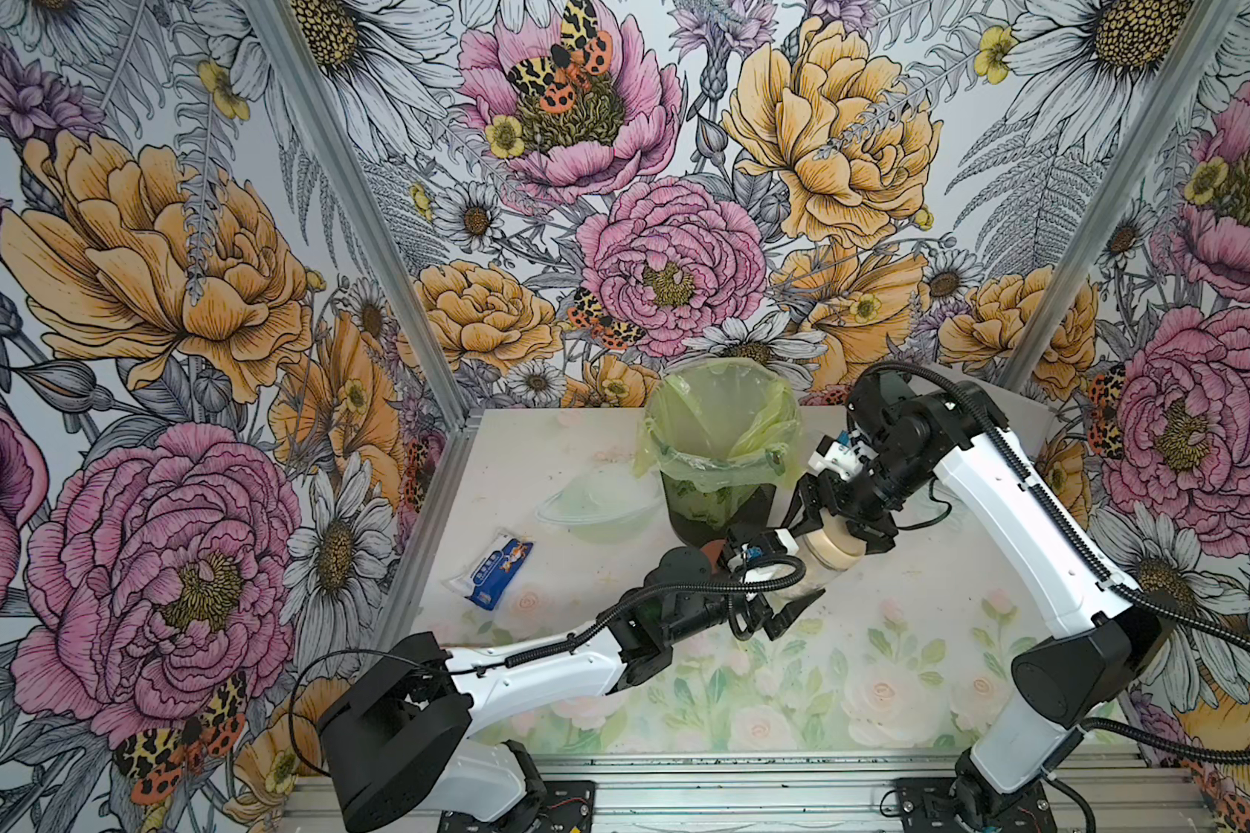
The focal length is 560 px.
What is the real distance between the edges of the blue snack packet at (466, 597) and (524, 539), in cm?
13.0
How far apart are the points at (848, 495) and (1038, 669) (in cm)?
24.4
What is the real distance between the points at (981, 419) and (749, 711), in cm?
56.1
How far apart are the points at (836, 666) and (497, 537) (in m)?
0.615
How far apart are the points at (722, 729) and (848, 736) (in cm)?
18.3
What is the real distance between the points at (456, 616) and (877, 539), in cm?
69.2
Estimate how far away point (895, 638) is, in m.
0.913
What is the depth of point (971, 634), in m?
0.924
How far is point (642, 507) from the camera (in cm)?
107.6
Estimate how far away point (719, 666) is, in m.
0.882
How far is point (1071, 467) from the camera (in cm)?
103.7
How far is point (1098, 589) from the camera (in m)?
0.452
